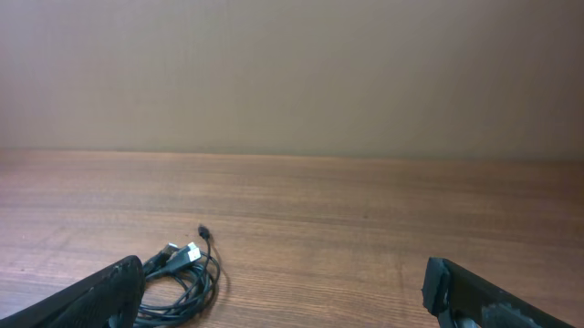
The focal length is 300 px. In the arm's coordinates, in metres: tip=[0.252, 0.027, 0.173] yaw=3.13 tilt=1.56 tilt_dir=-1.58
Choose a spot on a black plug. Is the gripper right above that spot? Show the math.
Black plug: pixel (203, 231)
Where the gripper would land: below the image
Error right in the image ≈ -0.124 m
Error up in the image ≈ 0.247 m
Image right, in the arm's axes = (cos(yaw), sin(yaw)) = (cos(3.13), sin(3.13)) = (-1.000, 0.012)
Image up, in the arm's axes = (-sin(yaw), cos(yaw)) = (-0.012, -1.000)
Move = error right × image right + error up × image up = -0.124 × (-1.000, 0.012) + 0.247 × (-0.012, -1.000) = (0.121, -0.248) m
Goal = tip + move = (0.252, 0.027) + (0.121, -0.248) = (0.373, -0.221) m
Distance to move = √(0.121² + (-0.248)²) = 0.276 m
Lined up (within 0.02 m)? 0.276 ≥ 0.02, so no
